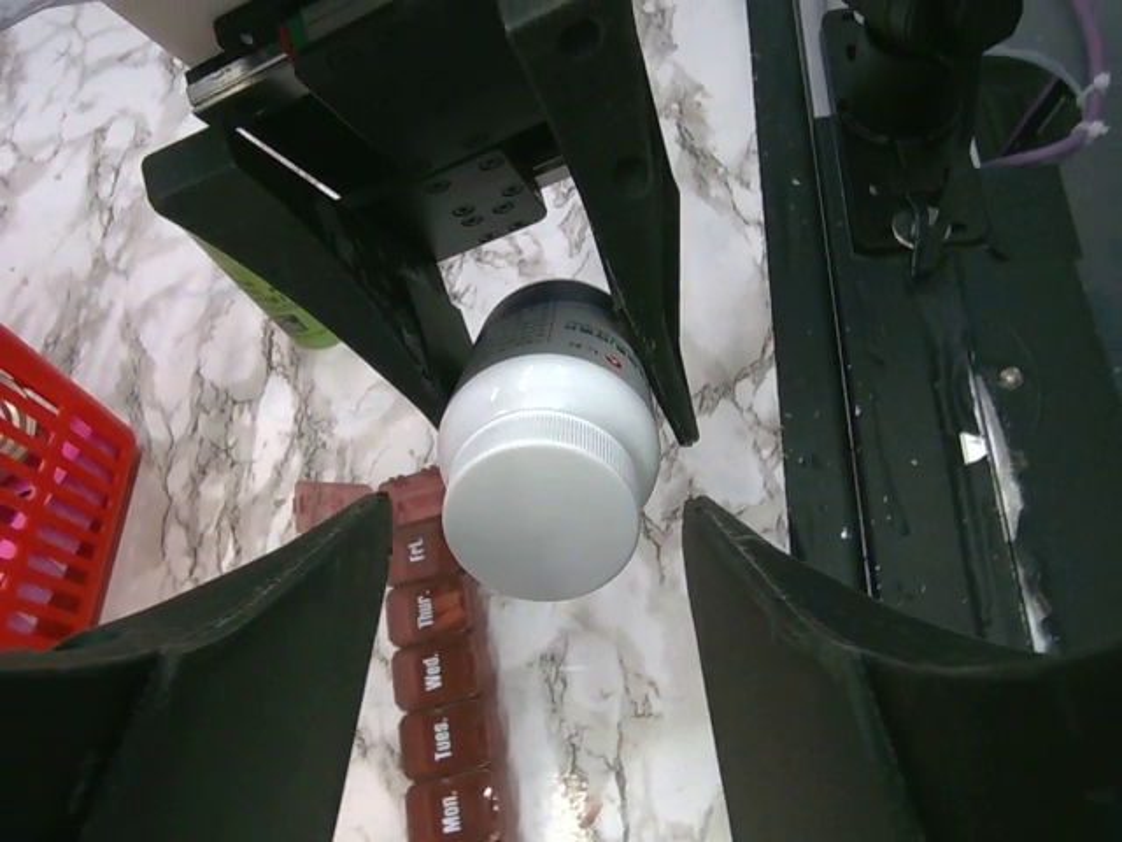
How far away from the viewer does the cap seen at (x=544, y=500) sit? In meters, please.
Roughly 0.130 meters.
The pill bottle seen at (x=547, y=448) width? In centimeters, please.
Roughly 4.8 centimeters.
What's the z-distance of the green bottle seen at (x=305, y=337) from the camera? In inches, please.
Roughly 16.2 inches.
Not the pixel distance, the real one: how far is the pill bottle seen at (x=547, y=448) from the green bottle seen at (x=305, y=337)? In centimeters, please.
Roughly 33.0 centimeters.
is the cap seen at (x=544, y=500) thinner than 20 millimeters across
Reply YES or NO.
NO.
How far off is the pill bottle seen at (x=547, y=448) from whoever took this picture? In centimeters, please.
Roughly 12.5 centimeters.
